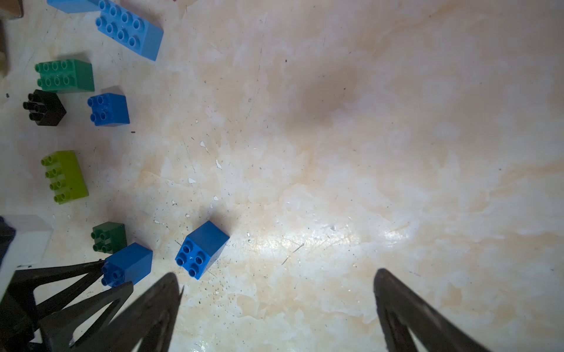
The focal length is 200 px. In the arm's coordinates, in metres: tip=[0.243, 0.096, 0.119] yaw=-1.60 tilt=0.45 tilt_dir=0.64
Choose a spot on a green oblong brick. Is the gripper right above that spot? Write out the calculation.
Green oblong brick: pixel (65, 76)
Spot straight below the gripper: (307, 211)
Gap right in the picture ≈ -0.284 m
Gap up in the picture ≈ 0.134 m
Picture right, in the arm's axes = (cos(yaw), sin(yaw)) = (cos(-1.60), sin(-1.60)) = (-0.029, -1.000)
Picture up, in the arm's axes = (-sin(yaw), cos(yaw)) = (1.000, -0.029)
Move = gap right · picture right + gap up · picture up = -0.284 · (-0.029, -1.000) + 0.134 · (1.000, -0.029) = (0.142, 0.280) m
New position = tip + move = (0.243, 0.096) + (0.142, 0.280) = (0.385, 0.376) m
Distance to move = √(0.142² + 0.280²) = 0.314 m
Lined up (within 0.02 m)? 0.314 ≥ 0.02, so no
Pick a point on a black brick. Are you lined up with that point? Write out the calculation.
Black brick: pixel (45, 107)
Spot straight below the gripper: (307, 211)
Gap right in the picture ≈ -0.336 m
Gap up in the picture ≈ 0.103 m
Picture right, in the arm's axes = (cos(yaw), sin(yaw)) = (cos(-1.60), sin(-1.60)) = (-0.029, -1.000)
Picture up, in the arm's axes = (-sin(yaw), cos(yaw)) = (1.000, -0.029)
Move = gap right · picture right + gap up · picture up = -0.336 · (-0.029, -1.000) + 0.103 · (1.000, -0.029) = (0.113, 0.333) m
New position = tip + move = (0.243, 0.096) + (0.113, 0.333) = (0.356, 0.429) m
Distance to move = √(0.113² + 0.333²) = 0.352 m
Lined up (within 0.02 m)? 0.352 ≥ 0.02, so no
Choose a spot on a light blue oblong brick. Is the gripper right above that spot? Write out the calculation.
Light blue oblong brick: pixel (129, 28)
Spot straight below the gripper: (307, 211)
Gap right in the picture ≈ -0.185 m
Gap up in the picture ≈ 0.172 m
Picture right, in the arm's axes = (cos(yaw), sin(yaw)) = (cos(-1.60), sin(-1.60)) = (-0.029, -1.000)
Picture up, in the arm's axes = (-sin(yaw), cos(yaw)) = (1.000, -0.029)
Move = gap right · picture right + gap up · picture up = -0.185 · (-0.029, -1.000) + 0.172 · (1.000, -0.029) = (0.177, 0.180) m
New position = tip + move = (0.243, 0.096) + (0.177, 0.180) = (0.420, 0.276) m
Distance to move = √(0.177² + 0.180²) = 0.252 m
Lined up (within 0.02 m)? 0.252 ≥ 0.02, so no
